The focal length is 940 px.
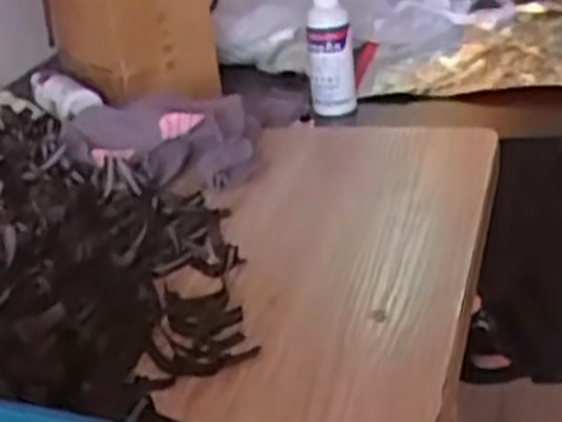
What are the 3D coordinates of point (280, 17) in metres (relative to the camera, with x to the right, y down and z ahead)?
(-0.001, -0.194, 0.944)

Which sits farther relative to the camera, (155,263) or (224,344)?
(155,263)

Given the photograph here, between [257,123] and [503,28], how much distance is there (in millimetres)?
384

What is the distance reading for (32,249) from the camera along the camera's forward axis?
0.563m

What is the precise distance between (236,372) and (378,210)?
0.219 meters

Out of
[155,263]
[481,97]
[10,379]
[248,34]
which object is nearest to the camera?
[10,379]

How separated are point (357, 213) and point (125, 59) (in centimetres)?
31.9

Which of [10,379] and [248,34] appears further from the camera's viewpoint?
[248,34]

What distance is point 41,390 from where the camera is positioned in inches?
18.08

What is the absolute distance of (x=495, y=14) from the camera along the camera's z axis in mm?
1047

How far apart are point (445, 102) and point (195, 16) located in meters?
0.243

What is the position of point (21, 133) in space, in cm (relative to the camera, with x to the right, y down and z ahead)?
(-20.1, -6.0, 74.9)

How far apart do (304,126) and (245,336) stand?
1.013ft

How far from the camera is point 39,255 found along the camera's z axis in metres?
0.564

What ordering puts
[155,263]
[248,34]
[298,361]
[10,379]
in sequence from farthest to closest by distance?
[248,34]
[155,263]
[298,361]
[10,379]

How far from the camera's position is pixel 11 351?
0.480 meters

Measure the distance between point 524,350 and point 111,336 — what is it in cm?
116.3

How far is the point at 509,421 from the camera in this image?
1.602m

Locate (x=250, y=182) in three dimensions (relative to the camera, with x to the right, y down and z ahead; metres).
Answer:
(-0.023, -0.022, 0.723)

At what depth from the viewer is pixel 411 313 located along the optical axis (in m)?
0.530

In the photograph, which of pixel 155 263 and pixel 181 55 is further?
pixel 181 55

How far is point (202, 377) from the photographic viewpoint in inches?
19.12

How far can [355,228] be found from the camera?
65.0 centimetres
